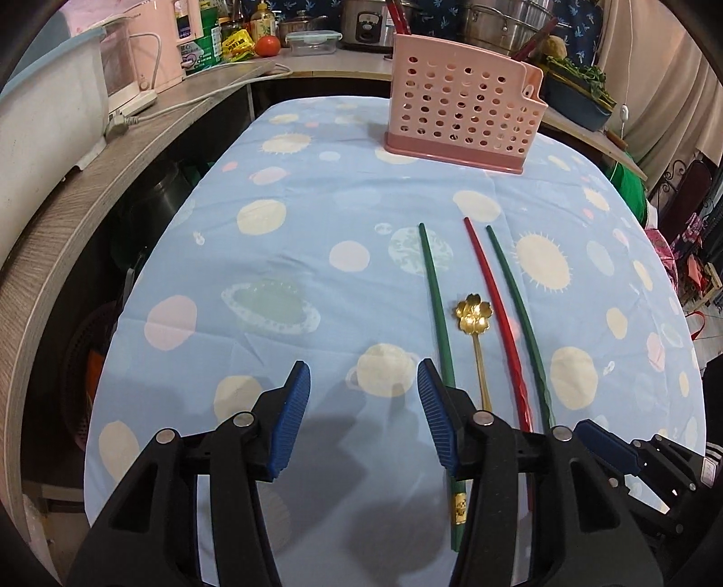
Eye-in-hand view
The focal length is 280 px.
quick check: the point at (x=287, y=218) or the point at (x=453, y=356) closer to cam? point at (x=453, y=356)
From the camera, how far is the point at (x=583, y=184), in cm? 31.6
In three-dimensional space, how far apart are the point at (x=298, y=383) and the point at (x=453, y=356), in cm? 10.5
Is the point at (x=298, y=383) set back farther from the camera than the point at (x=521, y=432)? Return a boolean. True
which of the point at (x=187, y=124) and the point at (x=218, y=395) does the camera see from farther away point at (x=187, y=124)
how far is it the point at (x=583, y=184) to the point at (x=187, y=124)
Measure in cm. 57.5
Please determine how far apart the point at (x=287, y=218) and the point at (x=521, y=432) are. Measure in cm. 22.0
